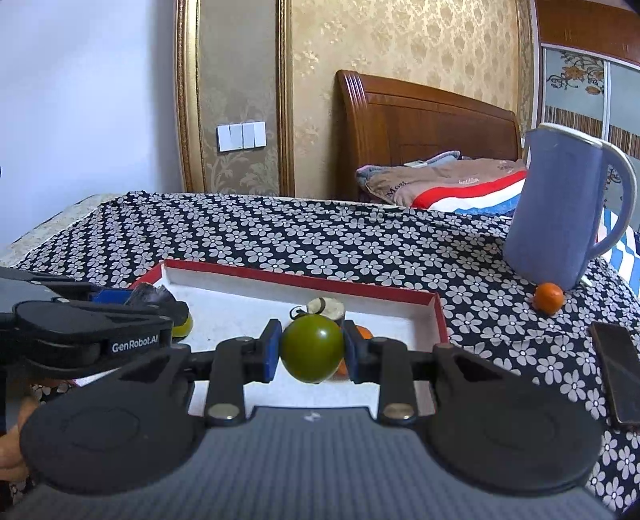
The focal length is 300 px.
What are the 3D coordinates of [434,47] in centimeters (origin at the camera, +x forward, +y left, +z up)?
(124.9, -67.4, 113.3)

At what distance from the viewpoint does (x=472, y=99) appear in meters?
1.493

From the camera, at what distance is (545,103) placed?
2163 mm

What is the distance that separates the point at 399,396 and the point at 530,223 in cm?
43.0

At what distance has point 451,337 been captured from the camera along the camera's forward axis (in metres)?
0.271

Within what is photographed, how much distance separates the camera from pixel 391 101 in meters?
1.178

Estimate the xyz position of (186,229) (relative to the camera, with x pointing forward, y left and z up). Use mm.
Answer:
(505, 225, 44)

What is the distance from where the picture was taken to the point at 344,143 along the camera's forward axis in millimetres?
1190

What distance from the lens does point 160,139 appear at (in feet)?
2.964

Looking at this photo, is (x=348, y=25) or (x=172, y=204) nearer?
(x=172, y=204)

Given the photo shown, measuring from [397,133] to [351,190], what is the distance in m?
0.360

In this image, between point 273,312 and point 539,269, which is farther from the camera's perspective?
point 539,269

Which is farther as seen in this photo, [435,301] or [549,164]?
[549,164]

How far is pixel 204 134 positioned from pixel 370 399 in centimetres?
94.5

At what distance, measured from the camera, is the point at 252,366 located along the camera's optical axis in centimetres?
9.2

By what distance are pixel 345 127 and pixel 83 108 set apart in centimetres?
104.7

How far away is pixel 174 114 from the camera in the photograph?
2.855ft

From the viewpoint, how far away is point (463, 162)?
51.83 inches

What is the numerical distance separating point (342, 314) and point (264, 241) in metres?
0.239

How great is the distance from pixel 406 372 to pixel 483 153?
1.992 meters

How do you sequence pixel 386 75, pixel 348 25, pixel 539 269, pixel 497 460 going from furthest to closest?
pixel 386 75 → pixel 348 25 → pixel 539 269 → pixel 497 460

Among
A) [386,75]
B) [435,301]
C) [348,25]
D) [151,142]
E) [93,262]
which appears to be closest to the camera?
[435,301]

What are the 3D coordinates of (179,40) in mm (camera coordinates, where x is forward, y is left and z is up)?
(697, 419, 677)
